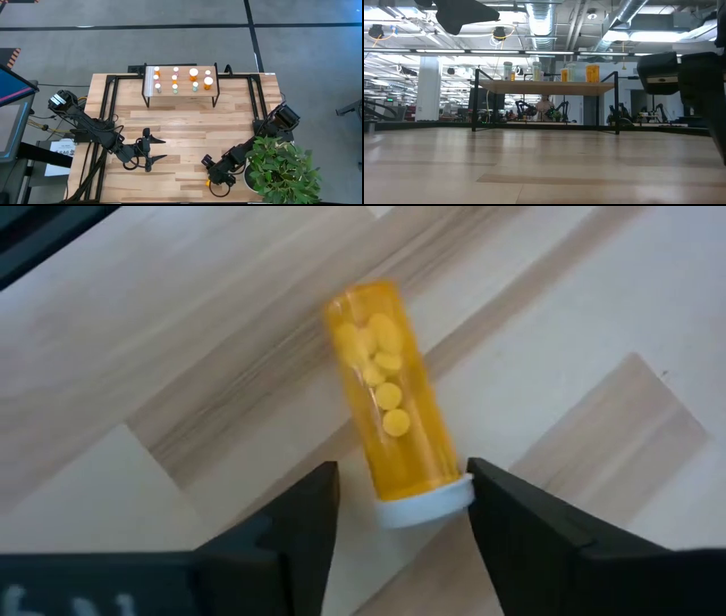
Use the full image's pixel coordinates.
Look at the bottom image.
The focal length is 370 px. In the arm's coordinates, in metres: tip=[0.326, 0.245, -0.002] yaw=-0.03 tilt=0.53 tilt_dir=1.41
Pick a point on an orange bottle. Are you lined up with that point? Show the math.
Orange bottle: at (395, 421)
Where the gripper would land: (402, 475)
Error right in the picture ≈ -0.005 m
Error up in the picture ≈ 0.014 m
Picture right, in the arm's axes = (cos(yaw), sin(yaw)) = (cos(-0.03), sin(-0.03)) = (1.000, -0.030)
Picture up, in the arm's axes = (-sin(yaw), cos(yaw)) = (0.030, 1.000)
Move = error right * picture right + error up * picture up = -0.005 * (1.000, -0.030) + 0.014 * (0.030, 1.000) = (-0.005, 0.014) m
Target = tip + move = (0.326, 0.245) + (-0.005, 0.014) = (0.321, 0.259) m
Length of the move = sqrt((-0.005)^2 + 0.014^2) = 0.015 m
Lined up (within 0.02 m)? 0.015 < 0.02, so yes
